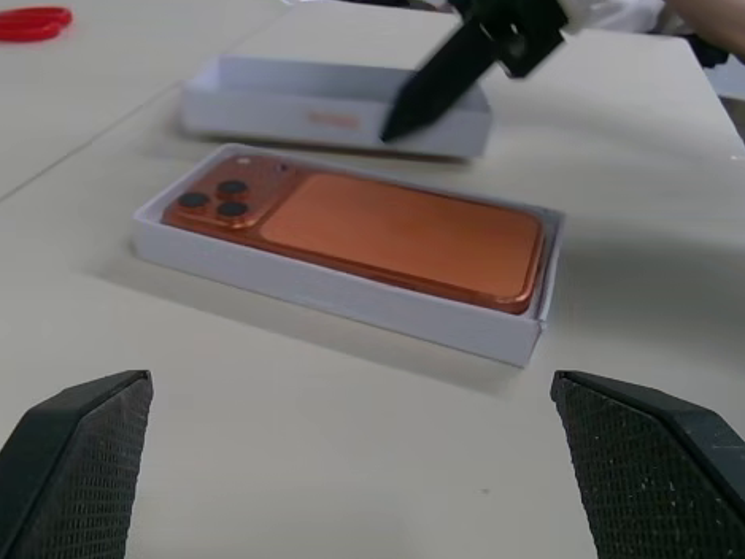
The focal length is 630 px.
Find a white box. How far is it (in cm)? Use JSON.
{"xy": [483, 332], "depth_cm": 22.7}
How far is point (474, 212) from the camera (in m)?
0.279
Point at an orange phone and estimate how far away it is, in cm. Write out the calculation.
Pixel: (448, 246)
Endpoints: (186, 186), (539, 267)
Size in pixels = √((539 − 186)² + (267 − 186)²) = 362 px
Real size ≈ 15.6 cm
Depth = focal length × real size ÷ size in pixels = 630 × 15.6 ÷ 362 = 27.1 cm
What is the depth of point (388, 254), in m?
0.248
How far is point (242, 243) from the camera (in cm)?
25.7
